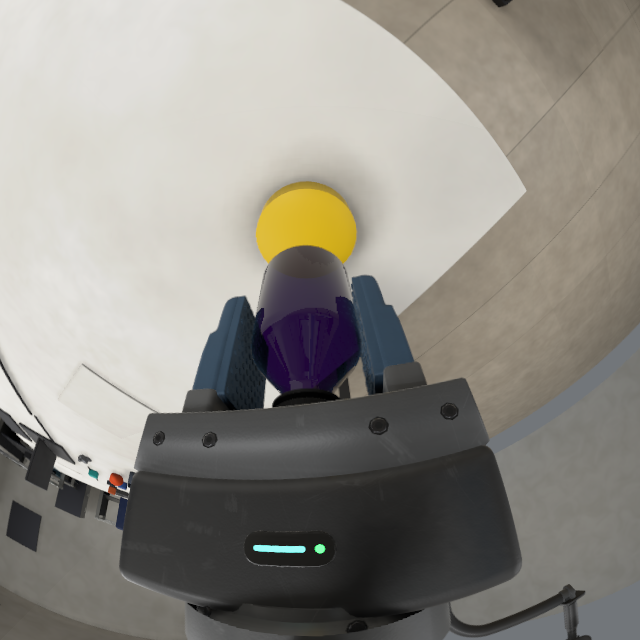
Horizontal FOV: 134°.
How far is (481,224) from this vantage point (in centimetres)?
21.4

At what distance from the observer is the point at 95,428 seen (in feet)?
1.677

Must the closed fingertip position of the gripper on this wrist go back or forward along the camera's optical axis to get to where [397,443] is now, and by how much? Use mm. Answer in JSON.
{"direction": "back", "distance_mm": 76}

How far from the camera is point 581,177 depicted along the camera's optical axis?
0.781 metres

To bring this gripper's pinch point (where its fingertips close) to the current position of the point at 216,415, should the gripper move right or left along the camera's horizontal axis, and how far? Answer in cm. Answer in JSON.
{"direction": "left", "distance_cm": 2.1}

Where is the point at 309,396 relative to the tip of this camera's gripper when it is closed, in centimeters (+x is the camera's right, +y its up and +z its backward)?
(0.4, -2.7, 4.3)

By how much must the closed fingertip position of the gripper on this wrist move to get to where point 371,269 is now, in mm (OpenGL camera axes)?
(55, 45, -115)

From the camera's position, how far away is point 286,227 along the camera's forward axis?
18.6 centimetres

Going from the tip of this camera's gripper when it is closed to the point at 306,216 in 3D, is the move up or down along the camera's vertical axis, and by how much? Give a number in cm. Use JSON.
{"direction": "up", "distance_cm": 7.1}

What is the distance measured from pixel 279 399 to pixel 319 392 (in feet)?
0.046

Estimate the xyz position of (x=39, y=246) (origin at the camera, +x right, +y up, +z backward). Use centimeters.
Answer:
(-32.0, 8.4, -18.4)

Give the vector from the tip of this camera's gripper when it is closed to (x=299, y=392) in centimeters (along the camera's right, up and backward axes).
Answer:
(0.0, -2.5, 4.5)

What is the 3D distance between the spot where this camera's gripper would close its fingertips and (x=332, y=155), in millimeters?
127

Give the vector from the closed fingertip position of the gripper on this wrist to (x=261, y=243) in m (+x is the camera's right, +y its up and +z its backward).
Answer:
(-0.037, 0.056, -0.065)

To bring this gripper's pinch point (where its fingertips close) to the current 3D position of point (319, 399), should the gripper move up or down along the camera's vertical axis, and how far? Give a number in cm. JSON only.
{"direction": "down", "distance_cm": 2.7}

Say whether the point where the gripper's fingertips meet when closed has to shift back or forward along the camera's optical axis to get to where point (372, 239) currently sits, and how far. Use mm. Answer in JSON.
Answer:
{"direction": "forward", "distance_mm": 94}

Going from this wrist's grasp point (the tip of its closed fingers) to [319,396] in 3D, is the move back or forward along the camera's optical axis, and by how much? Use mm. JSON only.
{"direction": "back", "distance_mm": 43}

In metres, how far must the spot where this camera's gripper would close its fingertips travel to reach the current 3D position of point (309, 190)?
0.096
